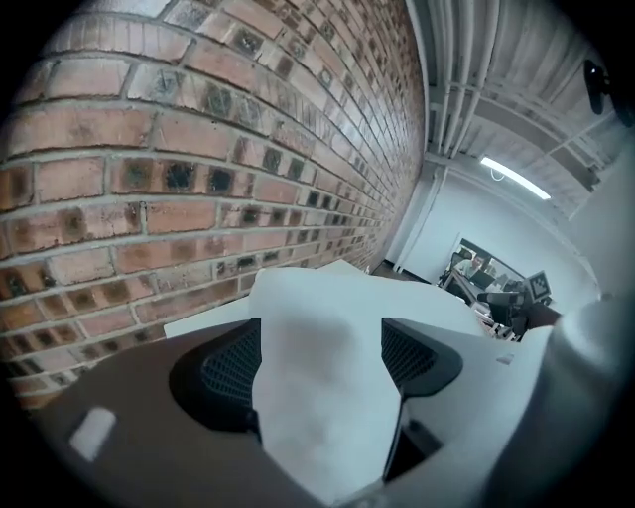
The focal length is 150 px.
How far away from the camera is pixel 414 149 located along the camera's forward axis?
4.088 ft

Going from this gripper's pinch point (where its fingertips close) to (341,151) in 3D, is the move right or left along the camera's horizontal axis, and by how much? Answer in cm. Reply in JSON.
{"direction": "right", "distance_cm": 6.1}

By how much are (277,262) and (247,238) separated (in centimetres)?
13.7

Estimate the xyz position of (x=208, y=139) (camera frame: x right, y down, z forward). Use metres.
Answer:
(-0.162, -0.162, 0.158)

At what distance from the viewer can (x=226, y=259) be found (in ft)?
0.934

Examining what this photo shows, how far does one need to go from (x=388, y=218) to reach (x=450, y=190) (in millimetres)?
2337

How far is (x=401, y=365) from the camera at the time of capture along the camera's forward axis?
60mm

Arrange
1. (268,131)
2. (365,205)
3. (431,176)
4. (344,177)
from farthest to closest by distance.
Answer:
(431,176)
(365,205)
(344,177)
(268,131)

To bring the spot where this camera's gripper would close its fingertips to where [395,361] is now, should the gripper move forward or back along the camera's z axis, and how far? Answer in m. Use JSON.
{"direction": "back", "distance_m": 0.044}

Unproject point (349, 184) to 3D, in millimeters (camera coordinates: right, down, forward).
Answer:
(117, -257, 545)

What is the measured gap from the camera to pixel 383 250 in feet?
8.201

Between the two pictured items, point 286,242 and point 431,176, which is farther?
point 431,176

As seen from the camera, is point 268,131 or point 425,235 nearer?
point 268,131

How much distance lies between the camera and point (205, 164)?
0.573ft

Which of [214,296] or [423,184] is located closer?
[214,296]

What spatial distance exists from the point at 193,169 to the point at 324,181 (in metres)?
0.337

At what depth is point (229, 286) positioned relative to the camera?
1.049 ft

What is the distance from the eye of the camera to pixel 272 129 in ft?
0.740

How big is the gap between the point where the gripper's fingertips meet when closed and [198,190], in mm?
255

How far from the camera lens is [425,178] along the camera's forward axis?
2.742 meters

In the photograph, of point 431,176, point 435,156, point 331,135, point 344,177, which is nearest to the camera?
point 331,135

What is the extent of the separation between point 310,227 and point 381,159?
573 millimetres

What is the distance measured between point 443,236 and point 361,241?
2841mm

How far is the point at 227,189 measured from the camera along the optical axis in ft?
0.731

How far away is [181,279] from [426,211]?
11.767ft

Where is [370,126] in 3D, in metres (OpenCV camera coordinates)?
(0.196, -0.476, 0.461)

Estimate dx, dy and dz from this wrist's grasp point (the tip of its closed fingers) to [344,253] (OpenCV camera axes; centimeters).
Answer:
(14.2, -3.3, 76.9)
